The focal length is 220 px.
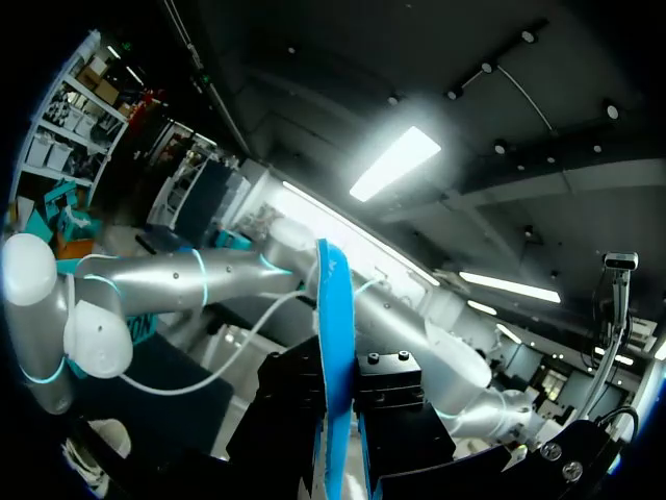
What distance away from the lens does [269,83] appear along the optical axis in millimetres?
2644

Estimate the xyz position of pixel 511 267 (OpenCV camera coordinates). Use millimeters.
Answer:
(3377, 220, 3344)

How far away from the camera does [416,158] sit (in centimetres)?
205.7

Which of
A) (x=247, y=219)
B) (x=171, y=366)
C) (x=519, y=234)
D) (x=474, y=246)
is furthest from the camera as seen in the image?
(x=247, y=219)

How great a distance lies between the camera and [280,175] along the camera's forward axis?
502.9 centimetres

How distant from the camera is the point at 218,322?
4.022 feet

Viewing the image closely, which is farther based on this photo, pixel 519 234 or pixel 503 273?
pixel 503 273

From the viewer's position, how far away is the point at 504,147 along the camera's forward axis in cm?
160.7

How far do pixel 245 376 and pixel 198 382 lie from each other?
0.95 metres

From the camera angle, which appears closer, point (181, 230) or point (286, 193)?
point (181, 230)

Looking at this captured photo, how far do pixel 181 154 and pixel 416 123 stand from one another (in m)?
4.69

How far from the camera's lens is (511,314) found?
15.778 feet

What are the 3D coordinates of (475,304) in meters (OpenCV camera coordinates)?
(3.791, 1.358, 5.203)

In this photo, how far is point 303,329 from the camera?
1.77 meters

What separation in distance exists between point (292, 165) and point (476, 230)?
13.948 ft

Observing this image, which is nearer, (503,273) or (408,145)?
(408,145)

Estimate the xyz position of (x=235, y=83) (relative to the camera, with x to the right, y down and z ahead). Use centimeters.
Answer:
(-190.1, -316.2, 277.9)

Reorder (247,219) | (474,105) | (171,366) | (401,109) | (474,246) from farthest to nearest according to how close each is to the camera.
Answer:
1. (247,219)
2. (474,246)
3. (401,109)
4. (474,105)
5. (171,366)

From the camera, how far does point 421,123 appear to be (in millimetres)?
2108

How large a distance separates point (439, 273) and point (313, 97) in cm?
473.1

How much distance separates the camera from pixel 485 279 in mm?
4140

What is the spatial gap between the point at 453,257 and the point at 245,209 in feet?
17.11

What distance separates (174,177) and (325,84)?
3645 mm
